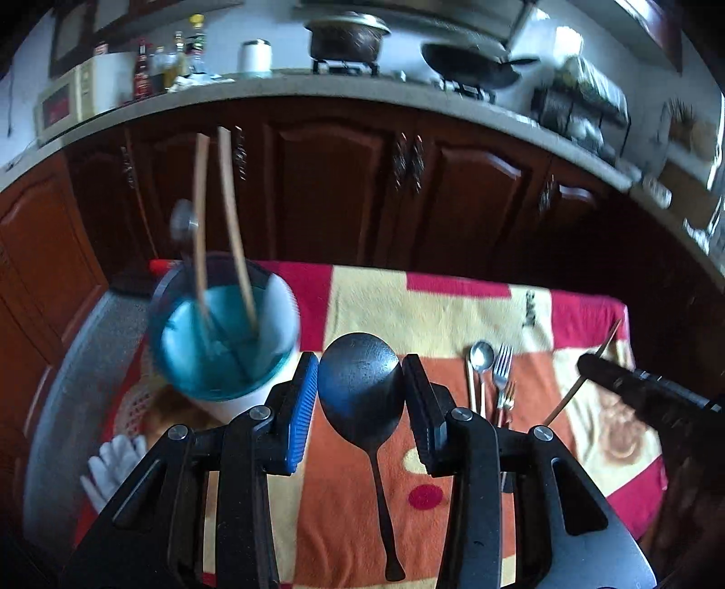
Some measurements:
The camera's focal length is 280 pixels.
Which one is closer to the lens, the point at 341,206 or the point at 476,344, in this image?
the point at 476,344
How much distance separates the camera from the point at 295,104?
51.4 cm
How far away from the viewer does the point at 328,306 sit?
34.2 cm
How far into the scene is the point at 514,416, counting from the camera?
28.3 cm
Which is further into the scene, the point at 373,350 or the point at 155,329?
the point at 155,329
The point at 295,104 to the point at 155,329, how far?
57.4 cm
